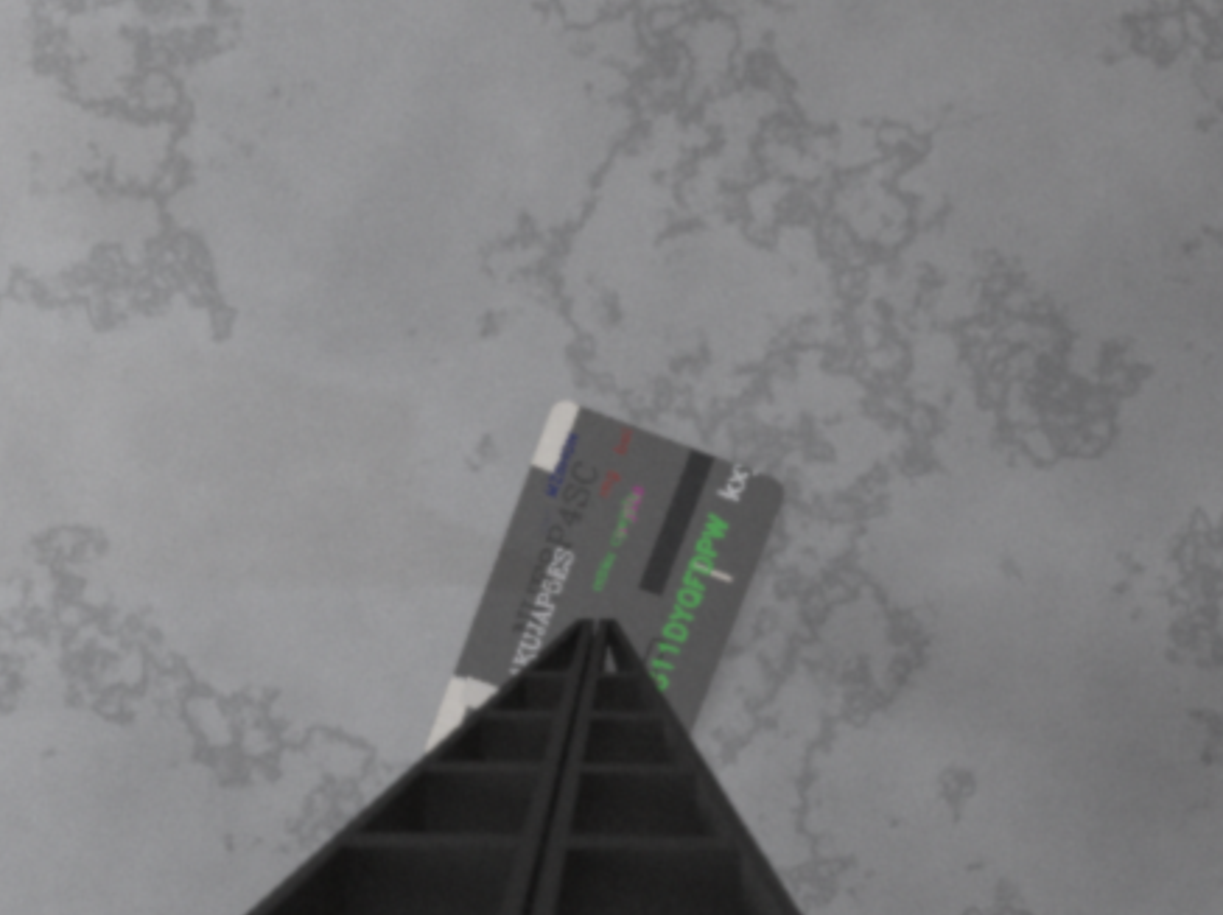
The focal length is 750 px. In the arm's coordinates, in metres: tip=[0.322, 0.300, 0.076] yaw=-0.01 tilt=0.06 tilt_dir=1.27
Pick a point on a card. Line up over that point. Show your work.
Card: pixel (619, 555)
Where the gripper would land: (601, 597)
Error right in the image ≈ 0.004 m
Error up in the image ≈ 0.010 m
Image right, in the arm's axes = (cos(yaw), sin(yaw)) = (cos(-0.01), sin(-0.01)) = (1.000, -0.010)
Image up, in the arm's axes = (-sin(yaw), cos(yaw)) = (0.010, 1.000)
Move = error right × image right + error up × image up = 0.004 × (1.000, -0.010) + 0.010 × (0.010, 1.000) = (0.004, 0.010) m
Goal = tip + move = (0.322, 0.300) + (0.004, 0.010) = (0.326, 0.310) m
Distance to move = √(0.004² + 0.010²) = 0.011 m
Already lined up (within 0.02 m)? 0.011 < 0.02, so yes
